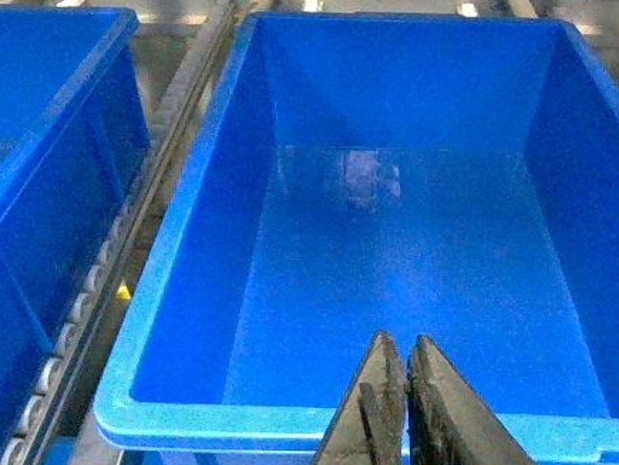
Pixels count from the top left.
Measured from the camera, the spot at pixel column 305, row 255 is 592 mm away.
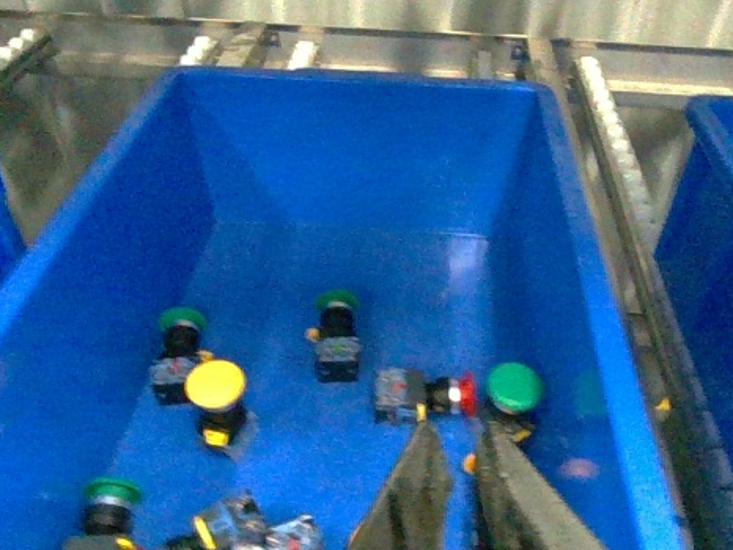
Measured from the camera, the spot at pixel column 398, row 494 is 78 mm away.
